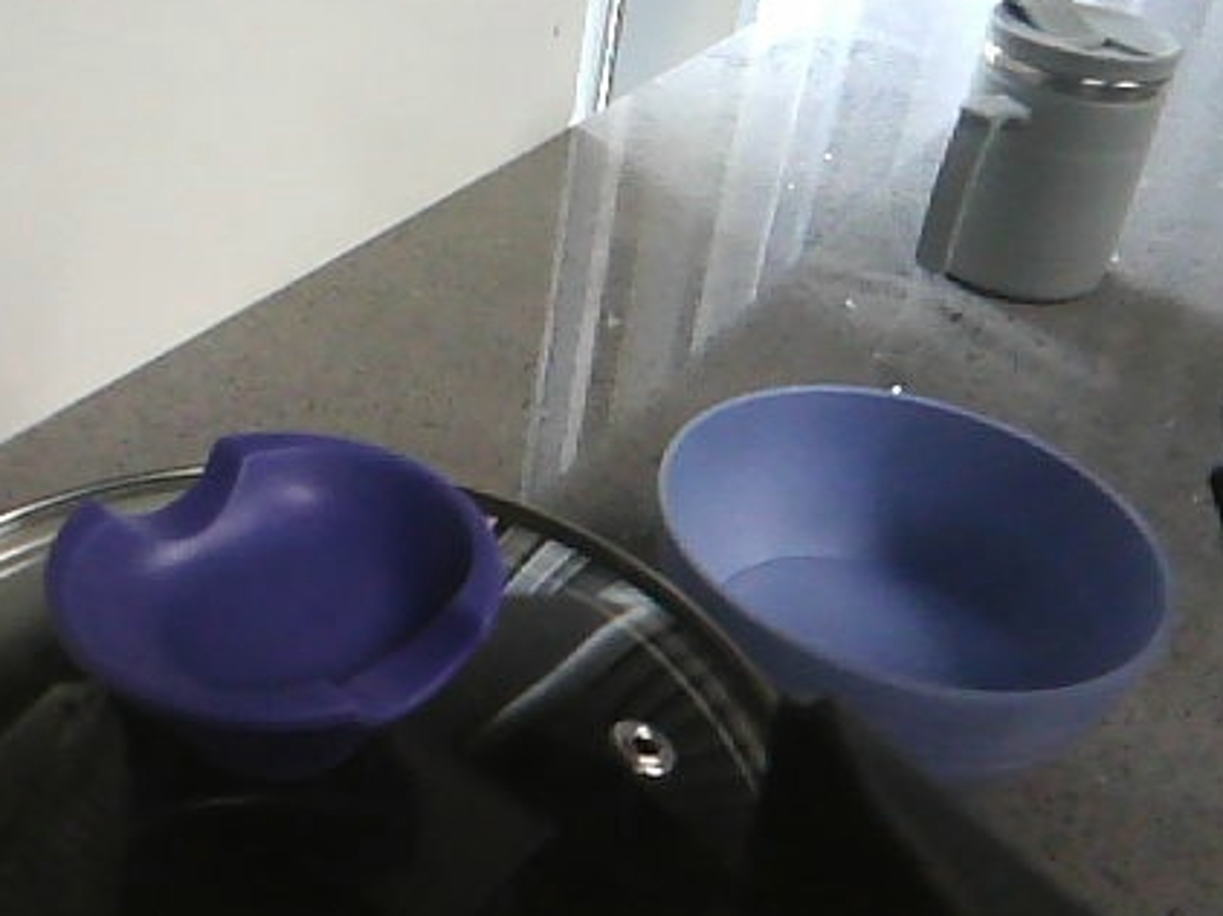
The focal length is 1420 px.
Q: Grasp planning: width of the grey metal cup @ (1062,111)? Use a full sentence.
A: To grasp the grey metal cup @ (1062,111), the gripper must open about 0.086 metres.
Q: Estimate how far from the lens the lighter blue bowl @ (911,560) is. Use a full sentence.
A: The lighter blue bowl @ (911,560) has a depth from the camera of 0.489 metres.
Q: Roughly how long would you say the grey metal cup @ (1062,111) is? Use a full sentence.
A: Measured along its longest side, the grey metal cup @ (1062,111) is about 0.138 metres.
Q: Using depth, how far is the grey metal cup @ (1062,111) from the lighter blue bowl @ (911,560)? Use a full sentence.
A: Measured point to point, the grey metal cup @ (1062,111) and the lighter blue bowl @ (911,560) are 0.257 metres apart.
